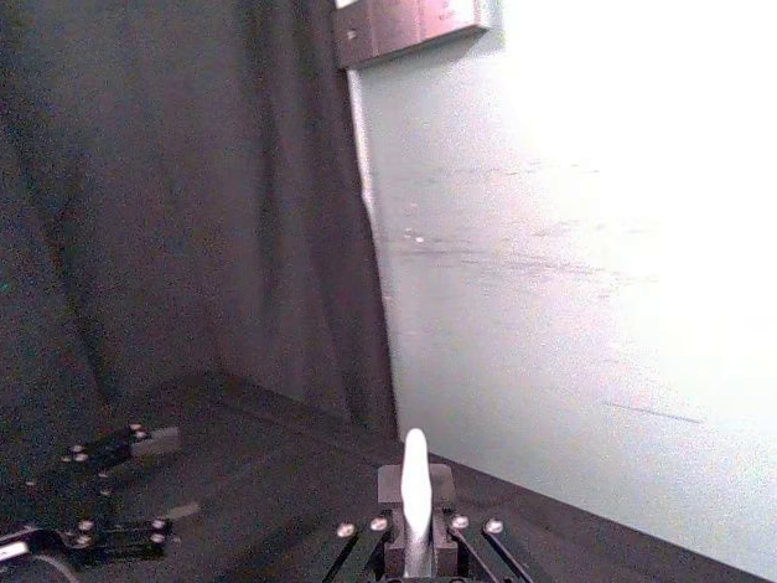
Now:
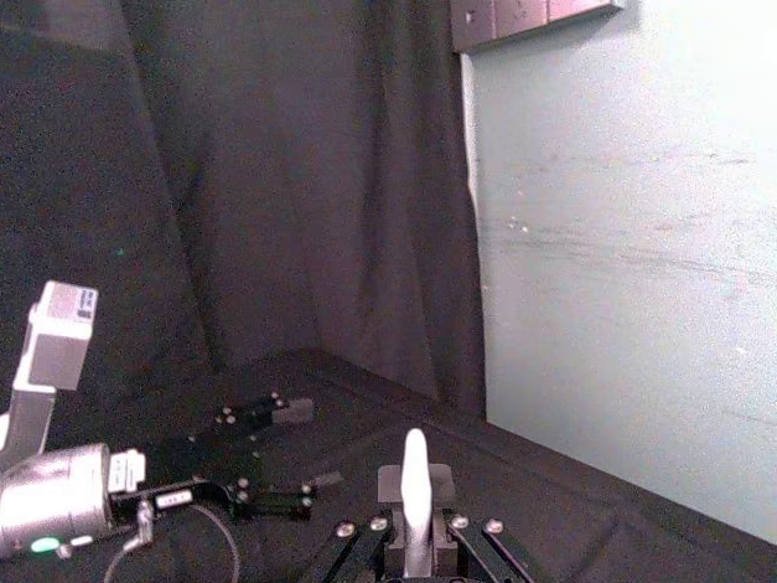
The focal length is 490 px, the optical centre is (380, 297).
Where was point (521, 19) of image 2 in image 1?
[397, 37]
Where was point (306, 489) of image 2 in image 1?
[159, 524]
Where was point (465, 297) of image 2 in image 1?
[366, 308]
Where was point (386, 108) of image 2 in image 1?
[275, 123]
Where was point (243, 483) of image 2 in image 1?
[86, 525]
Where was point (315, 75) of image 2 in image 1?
[197, 89]
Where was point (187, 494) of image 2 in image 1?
[20, 545]
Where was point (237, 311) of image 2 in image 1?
[125, 337]
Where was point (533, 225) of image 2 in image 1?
[426, 235]
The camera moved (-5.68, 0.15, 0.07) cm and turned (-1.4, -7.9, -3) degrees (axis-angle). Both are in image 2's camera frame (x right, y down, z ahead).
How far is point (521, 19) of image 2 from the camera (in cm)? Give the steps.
In image 1: (397, 37)
Lens distortion: small
Without the rotation = (397, 37) rotated by (1.4, 7.9, 3) degrees = (481, 20)
Shift in x = 481 - 521 = -40 px
Pixels from centre = 481 - 380 = 101 px
Depth = (focal length * move right - pixels from centre * move ahead) / shift = (490 * (-5.68) - 101 * 0.07) / (-40) = (-2783.2 - 7.07) / (-40) = -2790.27 / (-40) = 69.8 cm
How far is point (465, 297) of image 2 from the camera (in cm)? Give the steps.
In image 1: (366, 308)
Lens distortion: small
Without the rotation = (366, 308) rotated by (1.4, 7.9, 3) degrees = (434, 297)
Shift in x = 434 - 465 = -31 px
Pixels from centre = 434 - 380 = 54 px
Depth = (focal length * move right - pixels from centre * move ahead) / shift = (490 * (-5.68) - 54 * 0.07) / (-31) = (-2783.2 - 3.78) / (-31) = -2786.98 / (-31) = 89.9 cm
